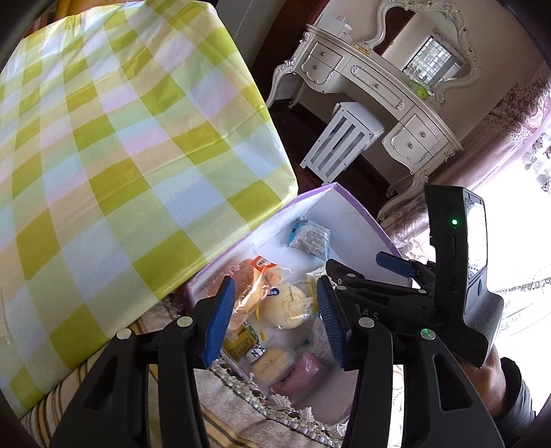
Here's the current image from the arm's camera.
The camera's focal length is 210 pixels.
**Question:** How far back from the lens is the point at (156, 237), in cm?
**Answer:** 16 cm.

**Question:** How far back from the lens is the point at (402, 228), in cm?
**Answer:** 107 cm.

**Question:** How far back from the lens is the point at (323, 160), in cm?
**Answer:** 118 cm.

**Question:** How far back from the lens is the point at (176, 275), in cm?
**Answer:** 16 cm.

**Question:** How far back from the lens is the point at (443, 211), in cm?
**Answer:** 10 cm.

